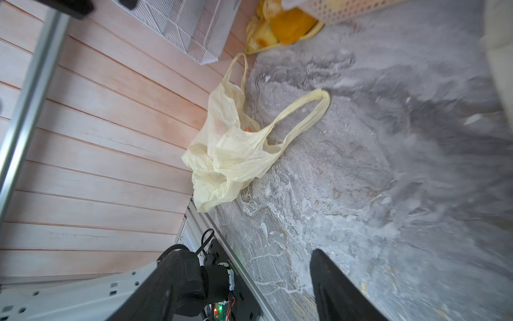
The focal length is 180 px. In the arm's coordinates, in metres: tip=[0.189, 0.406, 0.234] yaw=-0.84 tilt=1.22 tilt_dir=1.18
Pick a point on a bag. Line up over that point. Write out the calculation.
Bag: at (230, 150)
Where the gripper would land: (376, 265)
Offset right in the picture ~ -0.183 m
Offset up in the picture ~ 0.208 m
Picture right, in the arm's axes = (cos(yaw), sin(yaw)) = (cos(-0.84), sin(-0.84)) = (0.667, -0.745)
Picture up, in the arm's axes = (-sin(yaw), cos(yaw)) = (0.745, 0.667)
Move = offset right * picture right + offset up * picture up = -0.183 * (0.667, -0.745) + 0.208 * (0.745, 0.667) = (0.033, 0.275) m
New position = tip + move = (0.189, 0.406) + (0.033, 0.275) = (0.222, 0.681) m
Length of the move = sqrt(0.033**2 + 0.275**2) = 0.277 m
Lined up before the move (within 0.02 m)? 0.277 >= 0.02, so no
